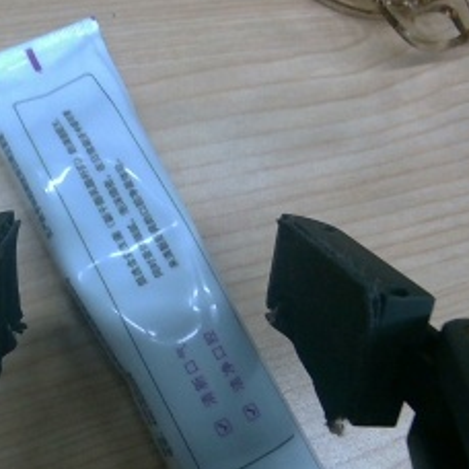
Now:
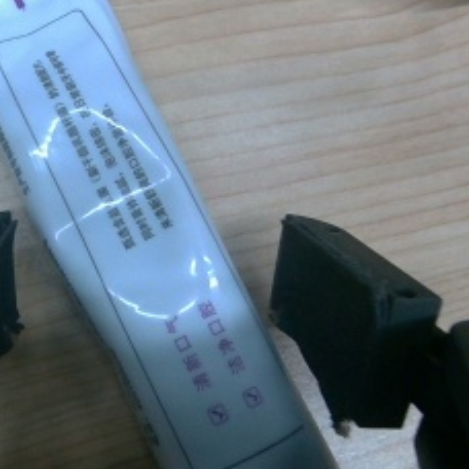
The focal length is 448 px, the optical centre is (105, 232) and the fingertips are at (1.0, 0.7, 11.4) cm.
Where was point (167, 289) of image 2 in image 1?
[176, 321]
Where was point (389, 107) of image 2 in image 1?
[358, 155]
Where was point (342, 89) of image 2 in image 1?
[317, 139]
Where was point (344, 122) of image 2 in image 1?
[320, 168]
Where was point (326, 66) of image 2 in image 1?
[303, 119]
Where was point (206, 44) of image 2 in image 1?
[199, 100]
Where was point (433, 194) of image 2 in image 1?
[397, 230]
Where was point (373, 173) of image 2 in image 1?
[346, 213]
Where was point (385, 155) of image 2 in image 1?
[356, 196]
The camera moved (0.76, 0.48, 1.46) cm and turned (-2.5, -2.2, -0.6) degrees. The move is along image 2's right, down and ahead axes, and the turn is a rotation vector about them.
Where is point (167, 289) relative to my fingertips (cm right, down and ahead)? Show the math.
Same point in image 1: (176, 321)
Lens distortion: small
Corrected for the turn = (176, 321) rotated by (2.5, 2.2, 0.6) degrees = (192, 302)
Parallax in x = 192 − 167 = 25 px
Pixels from centre = 192 − 105 = 87 px
Depth = (focal length × move right − pixels from centre × move ahead) / parallax = (448 × 0.76 − 87 × 1.46) / 25 = (340.48 − 127.02) / 25 = 213.46 / 25 = 8.5 cm
Right of the camera = (x − centre x) × depth / focal length = (167 − 105) × 8.5 / 448 = 1.2 cm
Down from the camera = (y − centre y) × depth / focal length = (289 − 232) × 8.5 / 448 = 1.1 cm
Offset = (right, down, depth) − fingertips = (1.2, 1.1, 8.5) − (1.0, 0.7, 11.4) = (0.2, 0.4, -2.9) cm
Between the fingers? maybe
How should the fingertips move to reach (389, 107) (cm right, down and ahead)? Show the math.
Same point in image 1: (358, 155)
Lens distortion: small
Corrected for the turn = (358, 155) rotated by (2.5, 2.2, 0.6) degrees = (384, 136)
Parallax in y = 136 − 107 = 29 px
Pixels from centre = 136 − 232 = -96 px
Depth = (focal length × move down − pixels from centre × move ahead) / parallax = (448 × 0.48 − (-96) × 1.46) / 29 = (215.04 − (-140.16)) / 29 = 355.2 / 29 = 12.2 cm
Right of the camera = (x − centre x) × depth / focal length = (389 − 105) × 12.2 / 448 = 7.7 cm
Down from the camera = (y − centre y) × depth / focal length = (107 − 232) × 12.2 / 448 = -3.4 cm
Offset = (right, down, depth) − fingertips = (7.7, -3.4, 12.2) − (1.0, 0.7, 11.4) = (6.7, -4.1, 0.8) cm
Between the fingers? no
